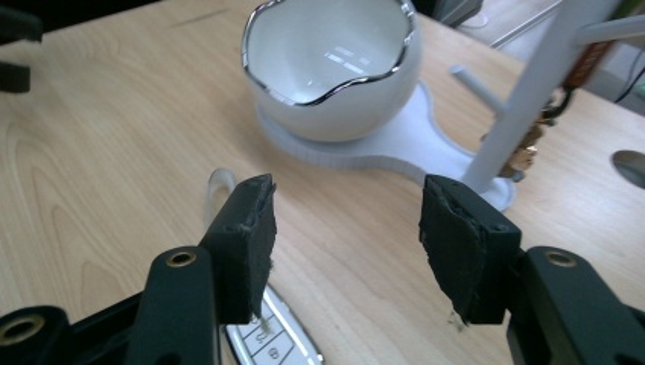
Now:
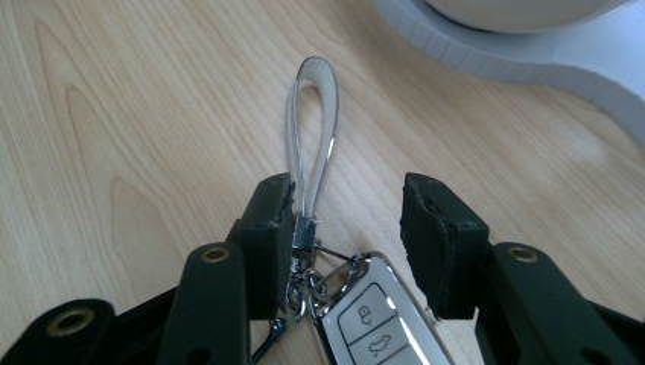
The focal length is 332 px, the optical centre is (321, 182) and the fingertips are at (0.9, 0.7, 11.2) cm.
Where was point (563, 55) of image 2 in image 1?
[375, 149]
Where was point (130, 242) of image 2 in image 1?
[95, 303]
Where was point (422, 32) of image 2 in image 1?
[291, 147]
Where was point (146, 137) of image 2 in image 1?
[109, 232]
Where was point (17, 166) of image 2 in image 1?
[11, 264]
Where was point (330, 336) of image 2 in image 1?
[239, 354]
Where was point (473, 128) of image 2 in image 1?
[330, 199]
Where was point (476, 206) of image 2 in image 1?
[333, 247]
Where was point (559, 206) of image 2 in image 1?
[386, 238]
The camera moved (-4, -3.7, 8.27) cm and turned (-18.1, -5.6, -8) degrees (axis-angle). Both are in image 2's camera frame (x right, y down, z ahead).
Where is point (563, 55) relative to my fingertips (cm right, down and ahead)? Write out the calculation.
In image 1: (375, 149)
Lens distortion: small
With the camera's turn undone = (375, 149) rotated by (18.1, 5.6, 8) degrees = (428, 45)
Parallax in x = 428 − 563 = -135 px
Pixels from centre = 428 − 321 = 107 px
Depth = (focal length × move right − pixels from centre × move ahead) ÷ parallax = (332 × (-4) − 107 × 8.27) ÷ (-135) = (-1328 − 884.89) ÷ (-135) = -2212.89 ÷ (-135) = 16.4 cm
Right of the camera = (x − centre x) × depth ÷ focal length = (563 − 321) × 16.4 ÷ 332 = 12.0 cm
Down from the camera = (y − centre y) × depth ÷ focal length = (55 − 182) × 16.4 ÷ 332 = -6.3 cm
Offset = (right, down, depth) − fingertips = (12.0, -6.3, 16.4) − (0.9, 0.7, 11.2) = (11.1, -7.0, 5.2) cm
Would closing now pinch that exact spot? no
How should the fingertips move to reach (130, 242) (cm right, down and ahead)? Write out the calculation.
In image 1: (95, 303)
Lens distortion: small
With the camera's turn undone = (95, 303) rotated by (18.1, 5.6, 8) degrees = (142, 163)
Parallax in y = 163 − 242 = -79 px
Pixels from centre = 163 − 182 = -19 px
Depth = (focal length × move down − pixels from centre × move ahead) ÷ parallax = (332 × (-3.7) − (-19) × 8.27) ÷ (-79) = (-1228.4 − (-157.13)) ÷ (-79) = -1071.27 ÷ (-79) = 13.6 cm
Right of the camera = (x − centre x) × depth ÷ focal length = (130 − 321) × 13.6 ÷ 332 = -7.8 cm
Down from the camera = (y − centre y) × depth ÷ focal length = (242 − 182) × 13.6 ÷ 332 = 2.5 cm
Offset = (right, down, depth) − fingertips = (-7.8, 2.5, 13.6) − (0.9, 0.7, 11.2) = (-8.7, 1.8, 2.4) cm
Would closing now pinch that exact spot? no
